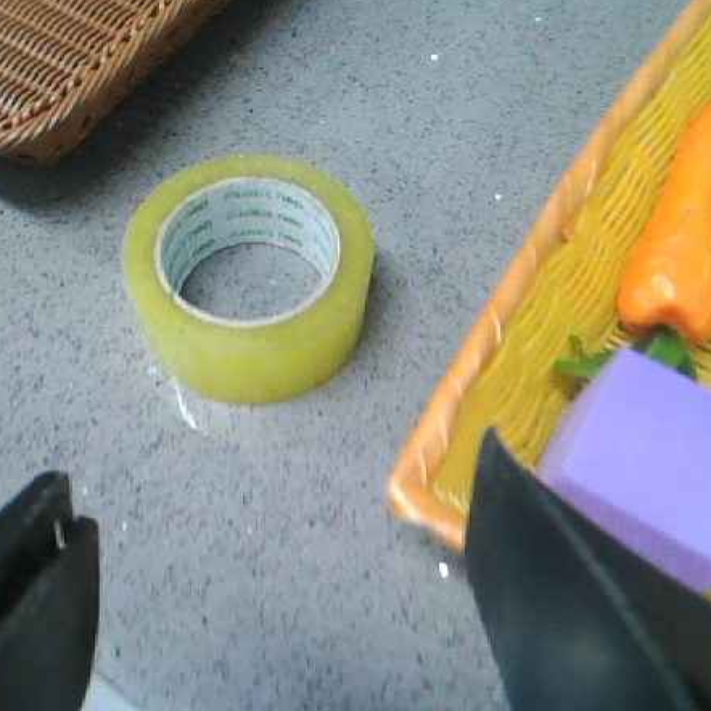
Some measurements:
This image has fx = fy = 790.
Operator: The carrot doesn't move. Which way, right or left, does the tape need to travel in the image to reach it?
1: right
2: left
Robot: 1
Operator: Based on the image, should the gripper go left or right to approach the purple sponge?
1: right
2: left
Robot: 1
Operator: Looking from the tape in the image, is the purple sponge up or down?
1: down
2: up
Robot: 1
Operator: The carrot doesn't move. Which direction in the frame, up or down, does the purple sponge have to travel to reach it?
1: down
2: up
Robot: 2
